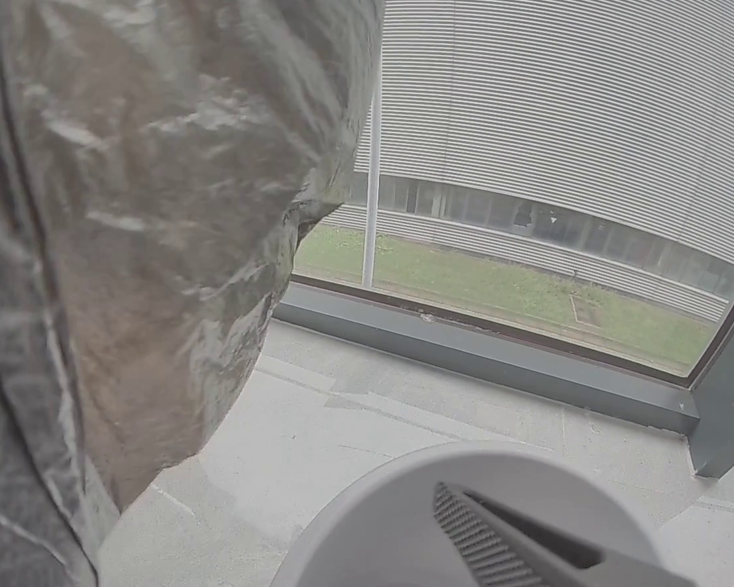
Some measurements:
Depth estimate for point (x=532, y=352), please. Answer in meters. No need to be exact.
0.56
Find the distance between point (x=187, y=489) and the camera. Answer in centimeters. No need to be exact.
34
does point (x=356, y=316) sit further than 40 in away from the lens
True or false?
false
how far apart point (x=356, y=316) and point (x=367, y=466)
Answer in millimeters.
255
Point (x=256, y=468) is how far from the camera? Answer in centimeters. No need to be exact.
39
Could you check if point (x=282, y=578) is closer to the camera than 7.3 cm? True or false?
false
